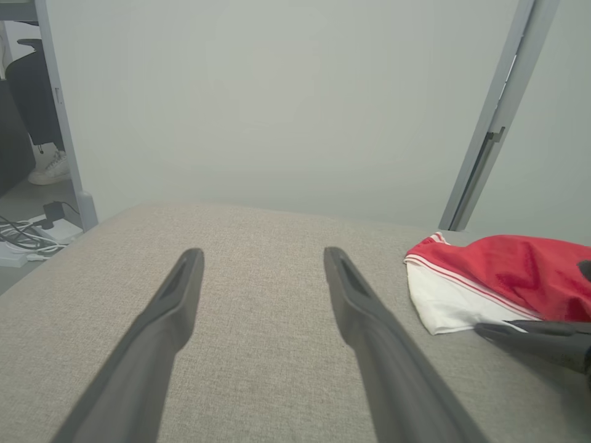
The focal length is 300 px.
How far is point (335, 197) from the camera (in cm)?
76.1
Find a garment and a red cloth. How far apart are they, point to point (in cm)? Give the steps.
Garment: pixel (497, 280), depth ~ 31.1 cm
Red cloth: pixel (524, 266), depth ~ 30.0 cm
Difference across the image ~ 2.6 cm
Depth difference = 31.1 - 30.0 = 1.1 cm
Distance = sqrt(difference across the image**2 + depth difference**2) = sqrt(2.6**2 + 1.1**2) = 2.8 cm
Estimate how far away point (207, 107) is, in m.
0.688
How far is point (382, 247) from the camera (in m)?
0.400
